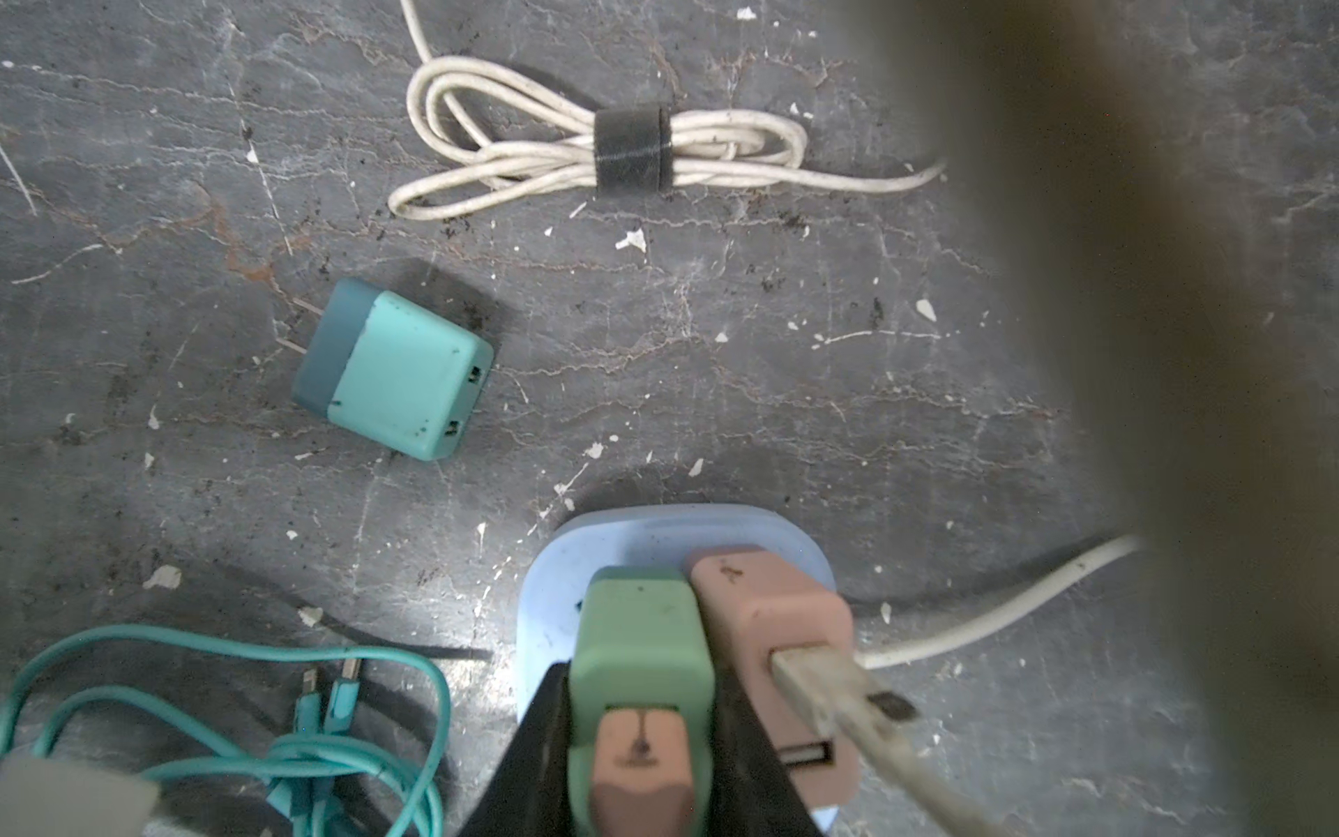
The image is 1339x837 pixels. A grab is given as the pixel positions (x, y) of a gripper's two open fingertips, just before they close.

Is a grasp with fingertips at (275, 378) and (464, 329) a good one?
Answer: No

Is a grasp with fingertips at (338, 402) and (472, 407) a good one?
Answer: No

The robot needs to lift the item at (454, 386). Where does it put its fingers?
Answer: [[382, 467], [467, 296]]

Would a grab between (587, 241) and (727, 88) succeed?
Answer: No

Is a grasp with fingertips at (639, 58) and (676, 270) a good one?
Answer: Yes

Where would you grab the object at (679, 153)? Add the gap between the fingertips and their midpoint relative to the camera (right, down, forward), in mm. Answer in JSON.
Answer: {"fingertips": [[628, 98], [640, 238]], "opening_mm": 47, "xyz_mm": [-4, -83, 166]}

